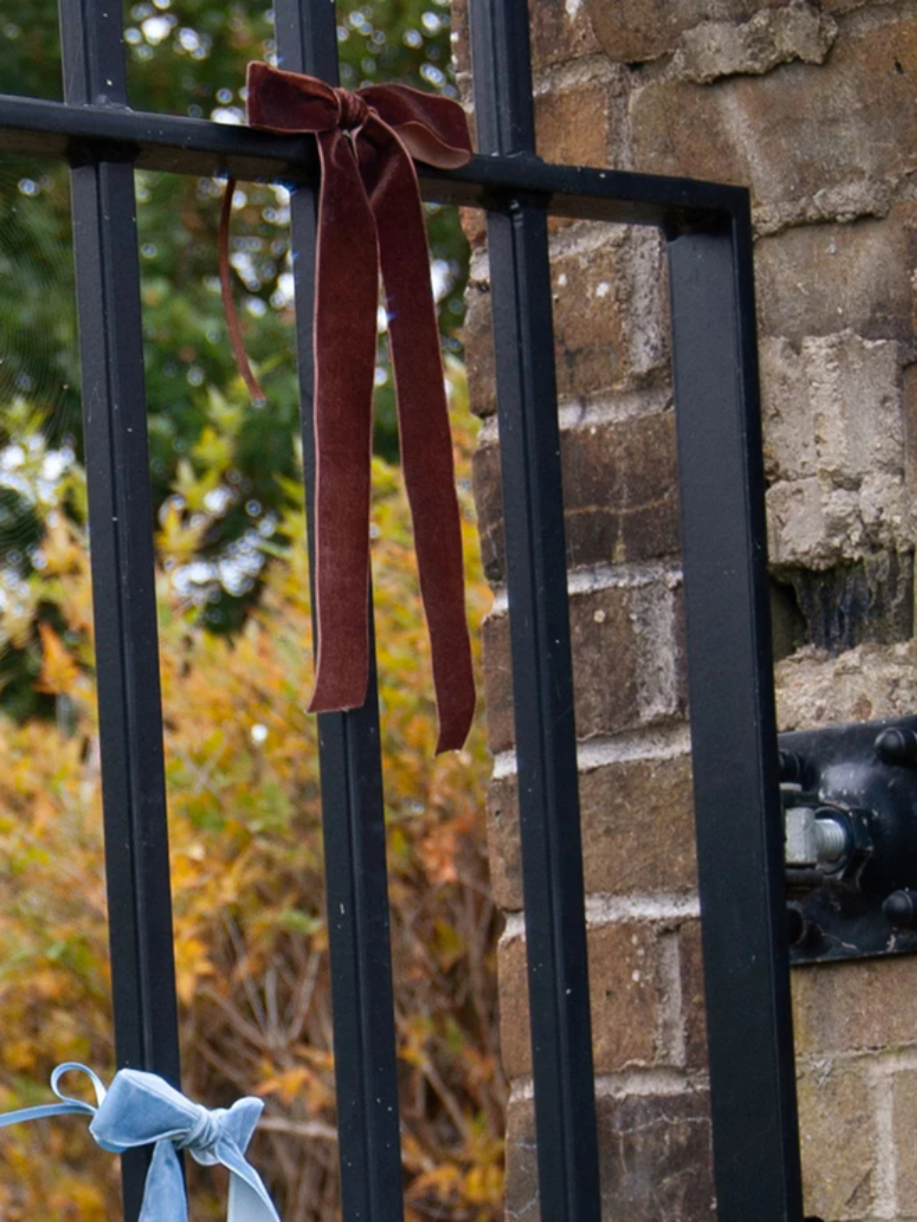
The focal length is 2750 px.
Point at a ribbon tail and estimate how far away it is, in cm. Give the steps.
Location: (421, 425)
Edges: (377, 120), (460, 742)
Apparent size = √((460 − 377)² + (742 − 120)²) = 628 px
Real size ≈ 26.3 cm
Distance from the camera = focal length × real size / apparent size = 2750 × 26.3 / 628 = 115.2 cm
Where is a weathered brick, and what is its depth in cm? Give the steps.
Location: (610, 831)
Edges: (491, 850), (691, 817)
Apparent size = √((691 − 491)² + (850 − 817)²) = 203 px
Real size ≈ 10.0 cm
Distance from the camera = focal length × real size / apparent size = 2750 × 10.0 / 203 = 135.5 cm
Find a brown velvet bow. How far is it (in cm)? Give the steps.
Location: (348, 364)
Edges: (359, 92), (436, 747)
Apparent size = √((436 − 359)² + (747 − 92)²) = 660 px
Real size ≈ 27.3 cm
Distance from the camera = focal length × real size / apparent size = 2750 × 27.3 / 660 = 113.8 cm
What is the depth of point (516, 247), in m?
1.21
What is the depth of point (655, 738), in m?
1.36
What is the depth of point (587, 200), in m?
1.24
